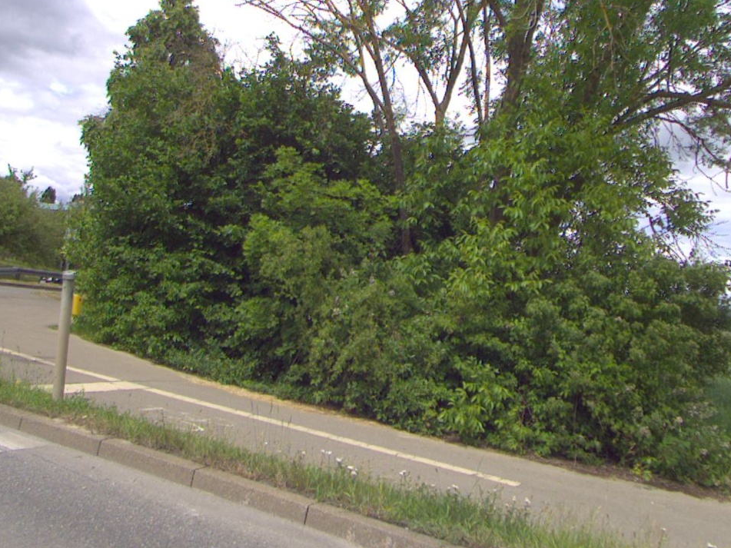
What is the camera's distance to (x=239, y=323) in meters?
12.8

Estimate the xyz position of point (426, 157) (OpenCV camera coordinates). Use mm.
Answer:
(929, -1706, 11715)

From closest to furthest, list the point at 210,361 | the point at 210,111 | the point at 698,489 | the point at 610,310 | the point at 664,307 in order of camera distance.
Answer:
the point at 698,489 → the point at 664,307 → the point at 610,310 → the point at 210,361 → the point at 210,111

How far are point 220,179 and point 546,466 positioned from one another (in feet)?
26.5

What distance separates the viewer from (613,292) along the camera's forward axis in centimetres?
1064

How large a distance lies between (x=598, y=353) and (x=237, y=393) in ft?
16.9

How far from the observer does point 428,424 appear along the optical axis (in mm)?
10203

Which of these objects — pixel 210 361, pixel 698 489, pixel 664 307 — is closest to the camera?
pixel 698 489

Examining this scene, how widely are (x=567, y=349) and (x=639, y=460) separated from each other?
65.2 inches

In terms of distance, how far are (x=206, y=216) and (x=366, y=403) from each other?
17.0 ft

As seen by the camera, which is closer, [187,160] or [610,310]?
[610,310]

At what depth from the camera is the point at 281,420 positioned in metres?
9.53

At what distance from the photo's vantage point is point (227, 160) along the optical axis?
14012mm

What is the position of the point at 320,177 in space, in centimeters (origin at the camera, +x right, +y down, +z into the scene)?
(-87, -179, 1464)

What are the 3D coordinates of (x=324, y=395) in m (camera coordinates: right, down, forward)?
(-0.58, 1.68, 10.84)

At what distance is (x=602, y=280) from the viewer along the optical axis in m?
10.2

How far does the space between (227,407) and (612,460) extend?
5.18 m

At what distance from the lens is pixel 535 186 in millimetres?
11677

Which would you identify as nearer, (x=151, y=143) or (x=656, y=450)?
(x=656, y=450)

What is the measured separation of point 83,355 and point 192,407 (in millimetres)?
3818

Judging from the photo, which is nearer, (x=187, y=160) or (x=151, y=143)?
(x=187, y=160)

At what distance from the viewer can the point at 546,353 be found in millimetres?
10458

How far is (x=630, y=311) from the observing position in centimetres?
1014
